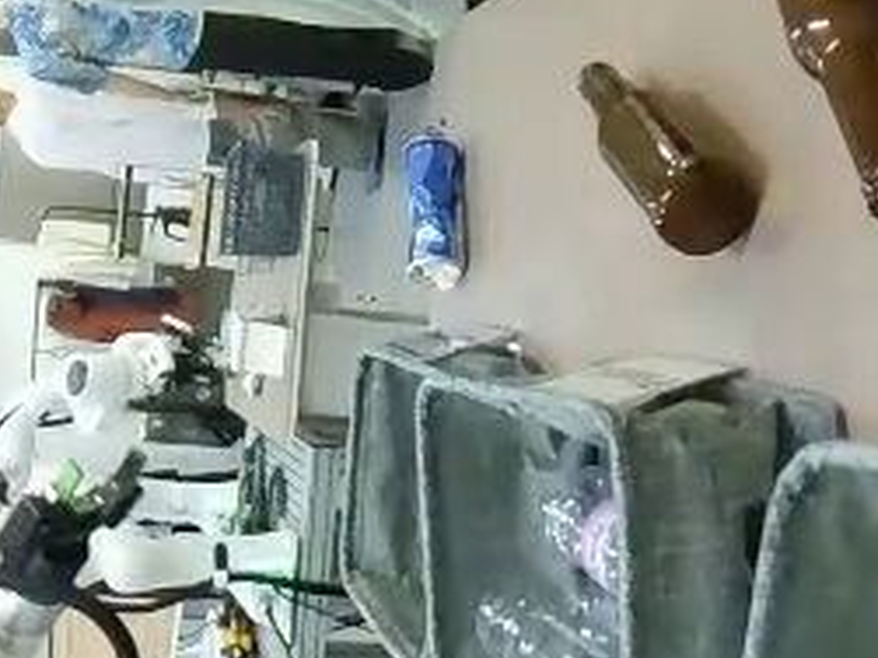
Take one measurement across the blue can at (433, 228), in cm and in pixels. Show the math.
Physical size ≈ 13.6 cm
Edge pixels: (433, 134), (433, 285)
Size in pixels = 285 - 134 = 151 px
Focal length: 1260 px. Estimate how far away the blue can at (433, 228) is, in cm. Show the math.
Distance = focal length * physical size / size in pixels = 1260 * 13.6 / 151 = 113.5 cm
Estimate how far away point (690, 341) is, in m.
0.687
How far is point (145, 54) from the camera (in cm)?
411.5
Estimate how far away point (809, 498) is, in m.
0.426
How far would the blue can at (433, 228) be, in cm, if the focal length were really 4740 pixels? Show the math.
Distance = focal length * physical size / size in pixels = 4740 * 13.6 / 151 = 426.9 cm
